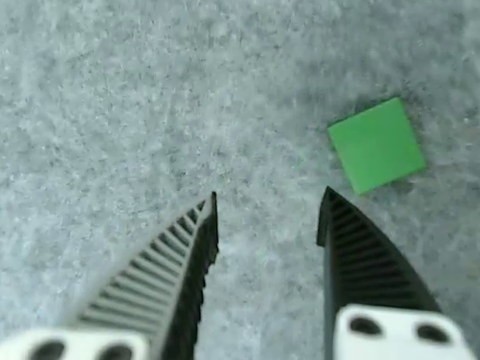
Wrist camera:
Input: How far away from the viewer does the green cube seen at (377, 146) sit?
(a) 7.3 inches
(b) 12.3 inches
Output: (a) 7.3 inches
